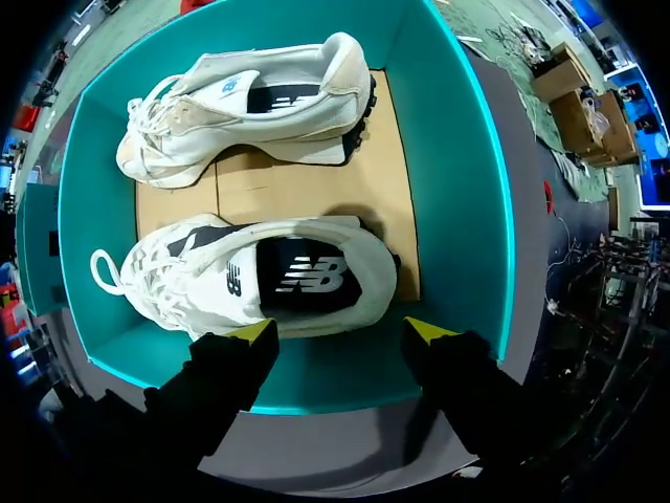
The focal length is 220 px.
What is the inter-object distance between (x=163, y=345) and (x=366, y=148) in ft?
0.957

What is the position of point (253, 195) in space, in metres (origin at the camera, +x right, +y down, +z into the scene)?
(-0.090, -0.048, 0.216)

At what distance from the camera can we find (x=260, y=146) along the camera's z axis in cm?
18.8

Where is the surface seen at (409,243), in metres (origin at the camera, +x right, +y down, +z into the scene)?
(0.074, 0.002, 0.229)

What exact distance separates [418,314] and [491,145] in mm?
163

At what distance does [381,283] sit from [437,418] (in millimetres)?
343

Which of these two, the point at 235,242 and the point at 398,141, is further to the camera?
the point at 398,141

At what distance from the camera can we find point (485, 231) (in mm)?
115

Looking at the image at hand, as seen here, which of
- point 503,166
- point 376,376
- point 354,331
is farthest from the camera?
point 354,331

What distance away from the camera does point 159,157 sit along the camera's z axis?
0.141 m

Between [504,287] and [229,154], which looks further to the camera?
[229,154]

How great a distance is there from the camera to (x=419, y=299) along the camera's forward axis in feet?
0.765

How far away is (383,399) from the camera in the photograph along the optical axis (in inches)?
3.77

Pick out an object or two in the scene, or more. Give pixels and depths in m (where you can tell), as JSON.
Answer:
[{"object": "teal shoebox", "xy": [462, 189], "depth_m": 0.135}, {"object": "loose laces", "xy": [106, 267]}]

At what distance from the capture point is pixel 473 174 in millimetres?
118

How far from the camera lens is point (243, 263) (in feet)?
0.418

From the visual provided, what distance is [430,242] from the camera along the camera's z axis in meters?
0.199

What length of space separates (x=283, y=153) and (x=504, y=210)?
0.186m
